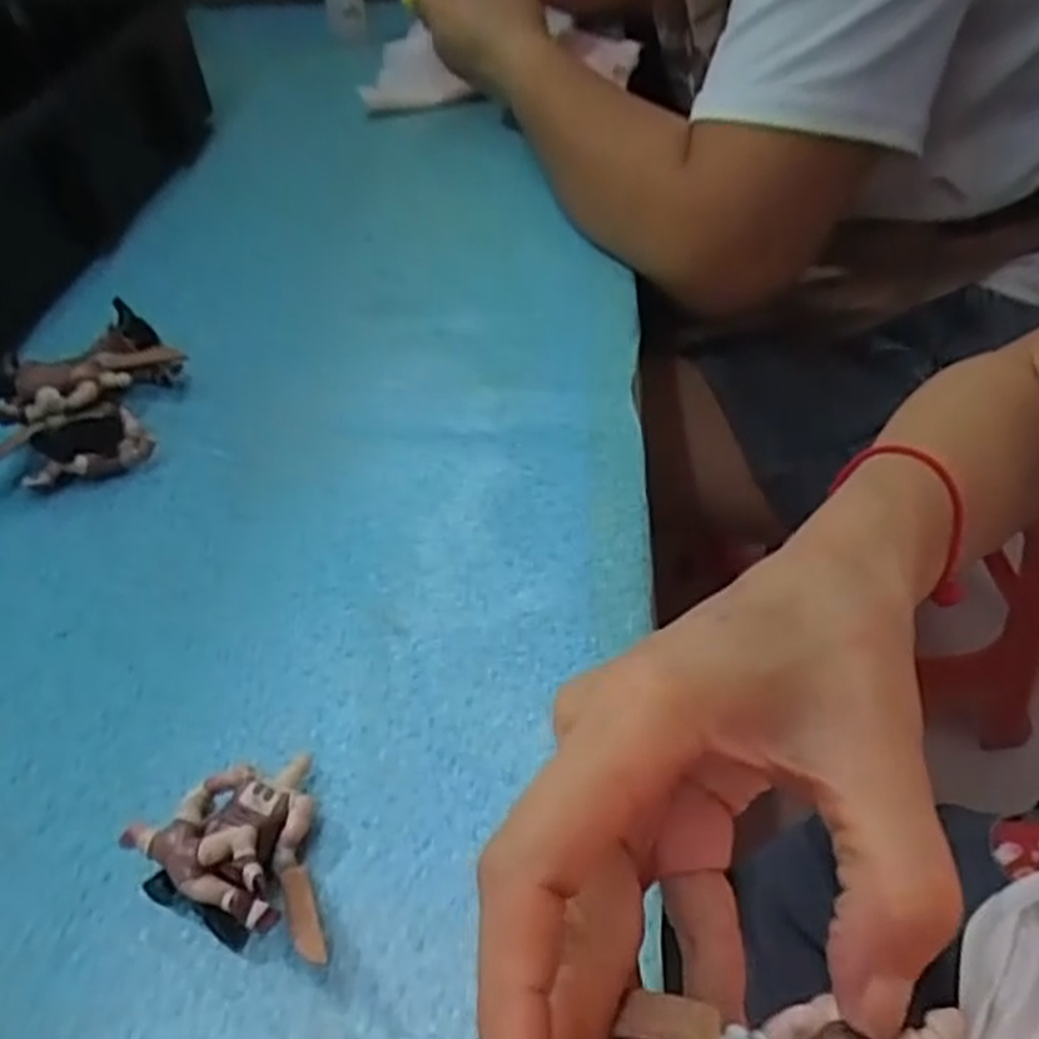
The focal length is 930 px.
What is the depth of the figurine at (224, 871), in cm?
29.4
